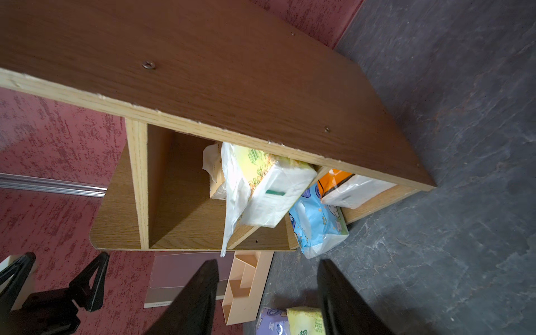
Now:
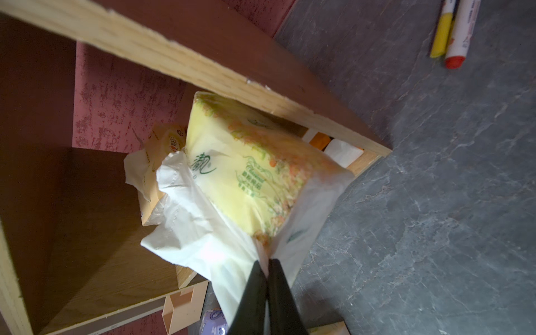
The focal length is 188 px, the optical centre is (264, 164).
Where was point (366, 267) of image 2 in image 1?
[476, 270]
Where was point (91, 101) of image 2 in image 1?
hidden
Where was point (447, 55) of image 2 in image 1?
out of view
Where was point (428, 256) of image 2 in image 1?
out of view
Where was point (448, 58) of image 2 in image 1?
out of view
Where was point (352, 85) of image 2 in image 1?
[443, 54]
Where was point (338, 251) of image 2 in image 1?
[428, 248]
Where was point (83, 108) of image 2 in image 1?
hidden
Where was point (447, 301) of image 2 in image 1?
out of view
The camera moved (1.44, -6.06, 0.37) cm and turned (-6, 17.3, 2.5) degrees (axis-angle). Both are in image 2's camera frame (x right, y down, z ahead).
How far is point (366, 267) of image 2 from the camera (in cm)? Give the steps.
Same point in image 1: (476, 270)
Lens distortion: small, but non-square pixels can throw off triangulation
Depth by eye ≈ 25.3 cm
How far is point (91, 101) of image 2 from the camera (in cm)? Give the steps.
Same point in image 1: hidden, so can't triangulate
Depth by eye ≈ 43.5 cm
